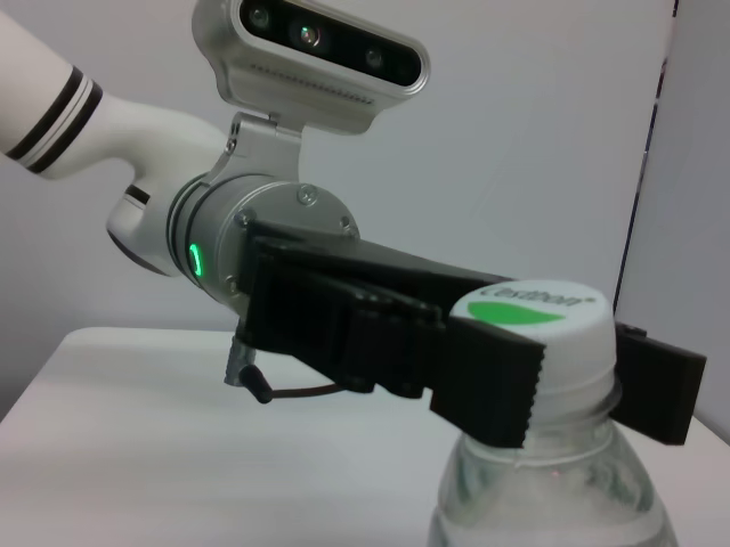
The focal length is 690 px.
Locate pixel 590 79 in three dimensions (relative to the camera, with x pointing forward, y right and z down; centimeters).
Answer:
(71.2, 22.3, -20.1)

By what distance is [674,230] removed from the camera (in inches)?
27.51

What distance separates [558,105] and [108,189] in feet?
1.516

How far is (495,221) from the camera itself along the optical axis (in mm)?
750

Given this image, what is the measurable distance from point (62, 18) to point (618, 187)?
1.900 feet

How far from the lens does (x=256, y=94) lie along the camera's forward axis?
0.857 feet

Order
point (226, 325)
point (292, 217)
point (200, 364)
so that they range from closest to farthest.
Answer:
point (292, 217), point (200, 364), point (226, 325)

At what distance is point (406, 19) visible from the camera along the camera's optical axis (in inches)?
26.43

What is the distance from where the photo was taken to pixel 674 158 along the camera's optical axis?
2.299ft

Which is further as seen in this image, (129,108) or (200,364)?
(200,364)

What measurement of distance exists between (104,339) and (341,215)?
496 mm

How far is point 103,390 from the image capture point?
1.938 ft

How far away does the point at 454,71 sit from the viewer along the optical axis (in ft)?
2.274

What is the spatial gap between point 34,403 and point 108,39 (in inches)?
13.15

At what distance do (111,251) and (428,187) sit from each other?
1.091 ft

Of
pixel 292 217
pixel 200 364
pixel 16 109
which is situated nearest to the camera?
pixel 292 217

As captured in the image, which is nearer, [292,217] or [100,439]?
[292,217]

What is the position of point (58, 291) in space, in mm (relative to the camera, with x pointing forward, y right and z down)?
(712, -320, 16)

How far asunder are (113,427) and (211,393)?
92mm

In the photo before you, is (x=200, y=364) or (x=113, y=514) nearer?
(x=113, y=514)

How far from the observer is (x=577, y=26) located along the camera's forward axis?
0.694 metres

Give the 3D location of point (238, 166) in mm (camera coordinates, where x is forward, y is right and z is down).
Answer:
(275, -53, -43)

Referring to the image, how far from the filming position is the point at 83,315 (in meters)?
0.724
